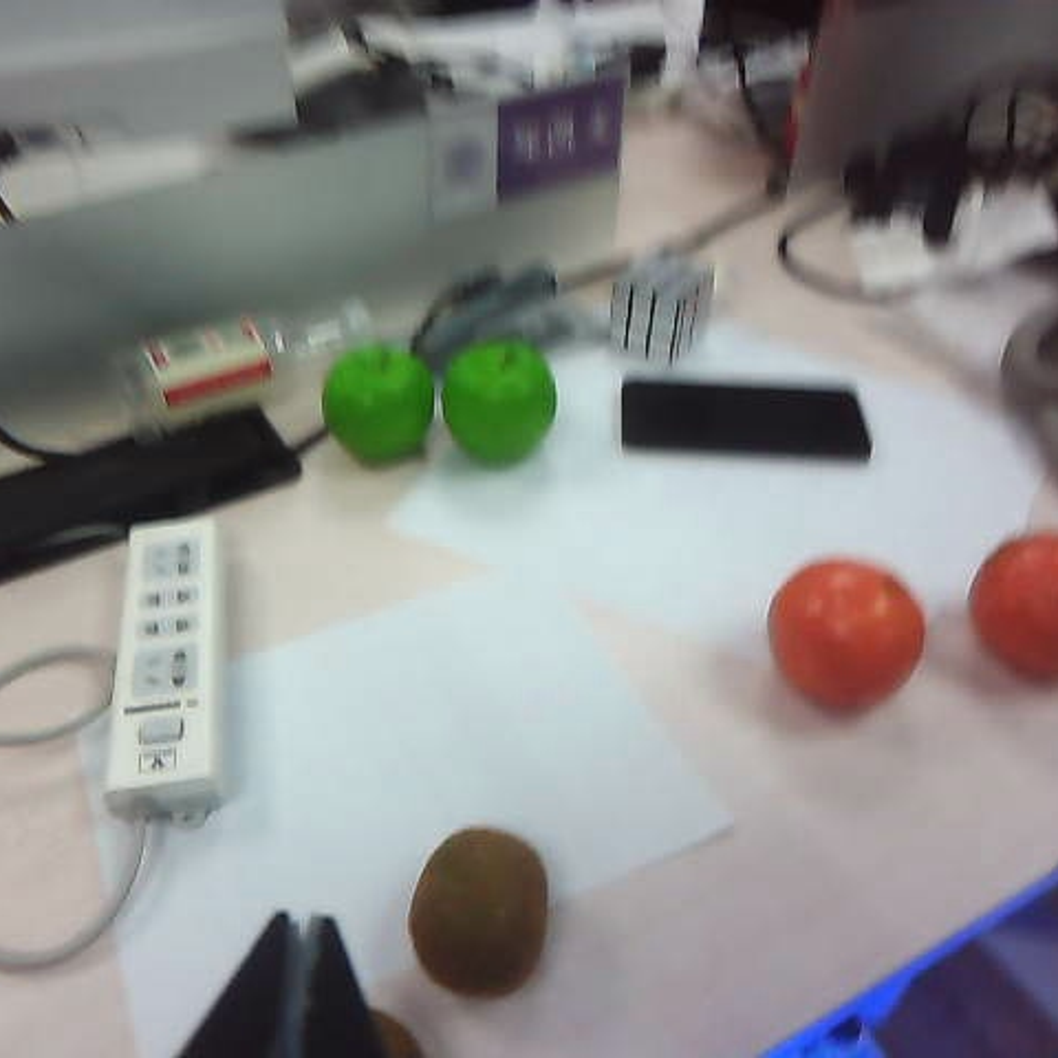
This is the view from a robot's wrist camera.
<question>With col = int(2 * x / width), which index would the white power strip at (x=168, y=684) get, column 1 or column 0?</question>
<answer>Column 0.</answer>
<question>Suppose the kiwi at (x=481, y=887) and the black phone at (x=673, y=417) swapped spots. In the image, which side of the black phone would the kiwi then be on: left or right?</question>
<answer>Right.</answer>
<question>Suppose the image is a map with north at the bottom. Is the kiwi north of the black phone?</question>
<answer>Yes.</answer>
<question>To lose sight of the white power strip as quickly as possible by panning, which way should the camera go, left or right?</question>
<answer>Right.</answer>
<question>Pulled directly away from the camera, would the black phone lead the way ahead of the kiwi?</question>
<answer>Yes.</answer>
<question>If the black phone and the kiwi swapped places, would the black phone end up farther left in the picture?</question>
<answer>Yes.</answer>
